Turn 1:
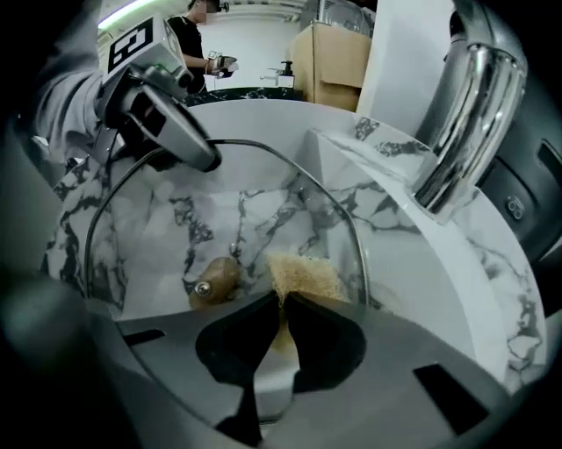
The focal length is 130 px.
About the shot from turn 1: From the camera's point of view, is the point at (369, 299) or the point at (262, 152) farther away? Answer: point at (262, 152)
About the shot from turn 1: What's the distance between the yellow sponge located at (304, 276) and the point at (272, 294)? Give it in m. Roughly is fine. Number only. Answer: 0.03
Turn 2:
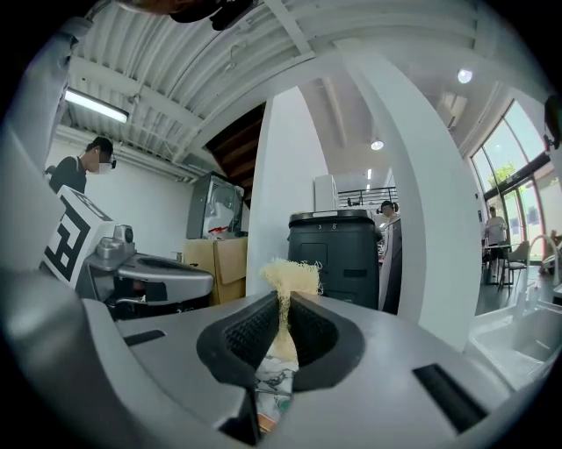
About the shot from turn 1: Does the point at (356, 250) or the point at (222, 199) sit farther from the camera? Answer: point at (222, 199)
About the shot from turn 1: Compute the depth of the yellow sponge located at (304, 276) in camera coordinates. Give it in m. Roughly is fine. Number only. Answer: 0.12
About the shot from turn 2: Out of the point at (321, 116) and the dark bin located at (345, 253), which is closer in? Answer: dark bin located at (345, 253)
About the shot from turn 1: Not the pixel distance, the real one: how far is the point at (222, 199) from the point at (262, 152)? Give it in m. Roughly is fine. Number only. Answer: 0.13
